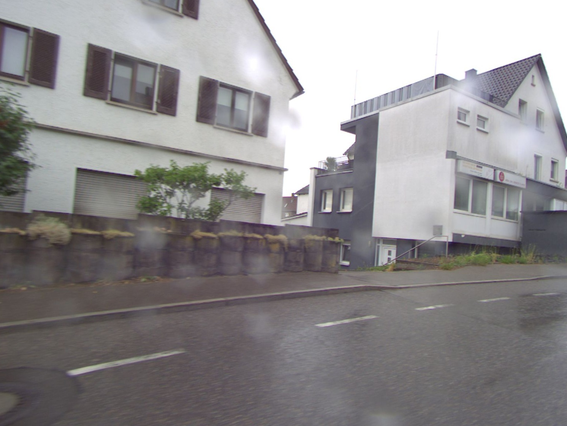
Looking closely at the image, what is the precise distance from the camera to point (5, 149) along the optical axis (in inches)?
249

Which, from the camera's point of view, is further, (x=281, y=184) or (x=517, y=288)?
(x=281, y=184)

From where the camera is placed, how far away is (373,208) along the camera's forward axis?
19.2 meters

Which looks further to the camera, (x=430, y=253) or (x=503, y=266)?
(x=430, y=253)

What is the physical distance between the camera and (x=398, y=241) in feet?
58.7

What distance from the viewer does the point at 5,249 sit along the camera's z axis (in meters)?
5.57

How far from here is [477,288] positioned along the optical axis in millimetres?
7999

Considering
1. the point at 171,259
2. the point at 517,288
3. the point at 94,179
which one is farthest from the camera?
the point at 94,179

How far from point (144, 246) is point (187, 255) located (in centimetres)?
89

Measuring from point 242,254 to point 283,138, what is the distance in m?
5.49

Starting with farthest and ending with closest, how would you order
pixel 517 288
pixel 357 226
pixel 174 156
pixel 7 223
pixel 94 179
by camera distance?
1. pixel 357 226
2. pixel 174 156
3. pixel 94 179
4. pixel 517 288
5. pixel 7 223

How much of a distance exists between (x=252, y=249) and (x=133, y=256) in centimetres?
245

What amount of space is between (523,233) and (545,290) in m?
11.5

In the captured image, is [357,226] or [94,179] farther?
[357,226]

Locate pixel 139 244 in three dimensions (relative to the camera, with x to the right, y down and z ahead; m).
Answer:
(-2.69, 0.57, 6.84)

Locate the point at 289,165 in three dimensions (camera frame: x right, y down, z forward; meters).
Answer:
(0.18, -1.48, 12.20)

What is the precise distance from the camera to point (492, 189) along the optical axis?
17889 millimetres

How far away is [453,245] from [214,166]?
11237 millimetres

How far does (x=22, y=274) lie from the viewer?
579 centimetres

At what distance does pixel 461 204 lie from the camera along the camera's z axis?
18.3 metres

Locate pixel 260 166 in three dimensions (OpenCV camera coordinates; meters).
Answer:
(-0.74, -1.42, 11.94)

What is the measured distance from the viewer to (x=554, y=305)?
55.2ft

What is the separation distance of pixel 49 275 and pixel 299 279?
5105mm
